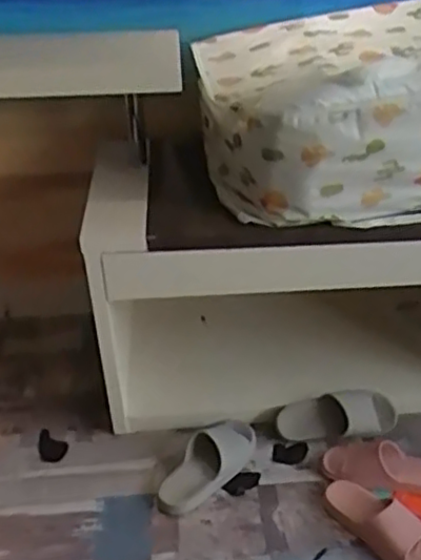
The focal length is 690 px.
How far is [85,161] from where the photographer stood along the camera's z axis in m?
1.465

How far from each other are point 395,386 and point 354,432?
24.2 centimetres

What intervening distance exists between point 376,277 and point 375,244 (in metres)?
0.070

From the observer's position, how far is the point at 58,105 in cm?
148.5

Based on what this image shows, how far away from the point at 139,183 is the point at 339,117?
42.5 cm

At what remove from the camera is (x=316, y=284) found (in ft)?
4.251

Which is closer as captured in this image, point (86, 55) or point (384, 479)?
point (384, 479)

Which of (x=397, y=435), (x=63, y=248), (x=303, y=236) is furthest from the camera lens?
(x=63, y=248)

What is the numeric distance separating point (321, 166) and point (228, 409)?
1.982ft

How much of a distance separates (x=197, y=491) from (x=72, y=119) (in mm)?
793

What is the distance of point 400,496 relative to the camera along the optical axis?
1.245 meters

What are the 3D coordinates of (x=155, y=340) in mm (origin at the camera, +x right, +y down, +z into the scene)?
(-132, 147, 1663)

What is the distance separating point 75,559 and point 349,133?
847mm

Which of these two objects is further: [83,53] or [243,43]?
[83,53]

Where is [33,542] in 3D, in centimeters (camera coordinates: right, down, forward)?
(-31.6, 46.9, 122.5)

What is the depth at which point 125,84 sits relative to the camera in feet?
4.436

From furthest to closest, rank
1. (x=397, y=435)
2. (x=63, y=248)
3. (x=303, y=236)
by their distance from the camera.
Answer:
(x=63, y=248) → (x=397, y=435) → (x=303, y=236)

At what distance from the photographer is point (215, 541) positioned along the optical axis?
120.6cm

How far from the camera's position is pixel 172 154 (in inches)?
53.88

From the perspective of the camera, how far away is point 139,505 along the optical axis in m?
1.274

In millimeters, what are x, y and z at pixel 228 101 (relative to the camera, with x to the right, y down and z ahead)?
(32, -301, 1192)

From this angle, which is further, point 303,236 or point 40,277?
point 40,277

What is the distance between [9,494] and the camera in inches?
51.80
